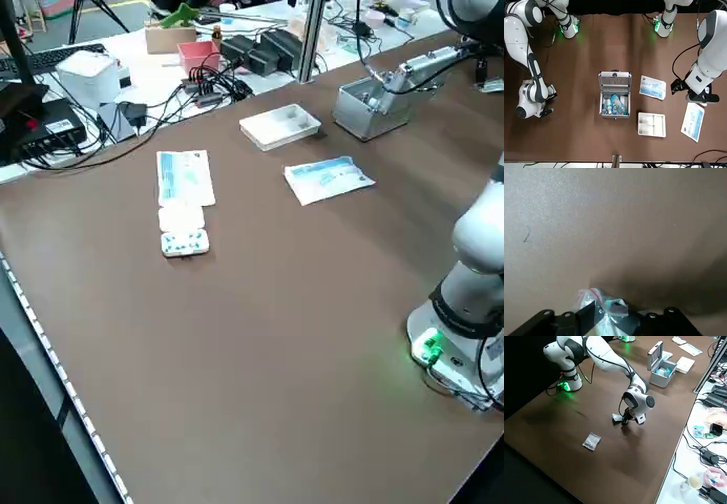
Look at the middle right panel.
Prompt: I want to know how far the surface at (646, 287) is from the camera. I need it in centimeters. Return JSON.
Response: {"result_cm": 12.0}

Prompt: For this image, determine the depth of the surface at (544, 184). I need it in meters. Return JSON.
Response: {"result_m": 0.089}

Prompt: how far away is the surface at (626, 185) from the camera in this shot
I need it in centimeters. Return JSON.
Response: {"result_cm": 7.8}

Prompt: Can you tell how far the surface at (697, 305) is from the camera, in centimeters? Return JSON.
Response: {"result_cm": 11.9}

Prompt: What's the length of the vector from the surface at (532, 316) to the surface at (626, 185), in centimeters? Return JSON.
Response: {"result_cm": 23.8}

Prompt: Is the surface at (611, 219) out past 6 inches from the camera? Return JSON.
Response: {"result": false}

